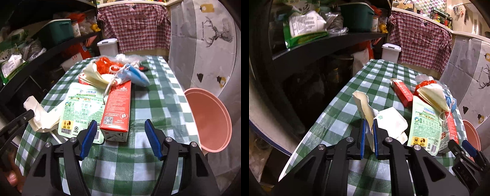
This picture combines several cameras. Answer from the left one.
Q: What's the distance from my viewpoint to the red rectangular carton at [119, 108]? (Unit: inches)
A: The camera is separated from the red rectangular carton at [119, 108] by 5.5 in.
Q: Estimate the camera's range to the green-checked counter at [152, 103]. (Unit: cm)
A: In this image, the depth of the green-checked counter at [152, 103] is roughly 20.2 cm.
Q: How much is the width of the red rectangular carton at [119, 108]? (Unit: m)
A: For the red rectangular carton at [119, 108], the width is 0.038 m.
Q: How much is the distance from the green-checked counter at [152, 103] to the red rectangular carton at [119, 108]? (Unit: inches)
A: Measured in 3D, the distance from the green-checked counter at [152, 103] to the red rectangular carton at [119, 108] is 3.8 in.
